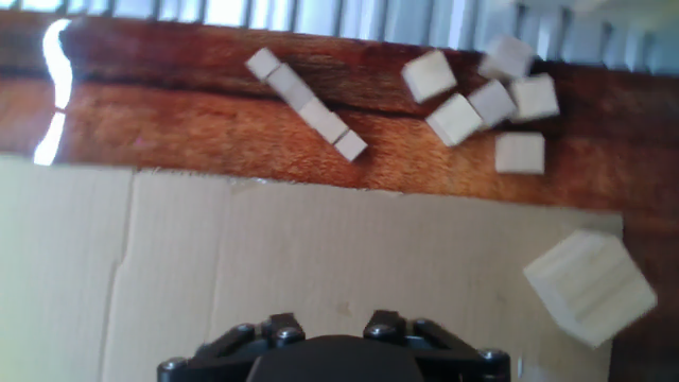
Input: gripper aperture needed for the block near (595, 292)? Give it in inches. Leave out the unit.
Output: 3.1
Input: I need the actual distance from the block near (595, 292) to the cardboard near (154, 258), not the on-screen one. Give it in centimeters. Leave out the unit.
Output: 35.9
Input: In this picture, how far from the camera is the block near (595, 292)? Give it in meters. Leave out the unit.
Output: 0.370
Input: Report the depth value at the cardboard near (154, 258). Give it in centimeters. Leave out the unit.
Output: 41.3
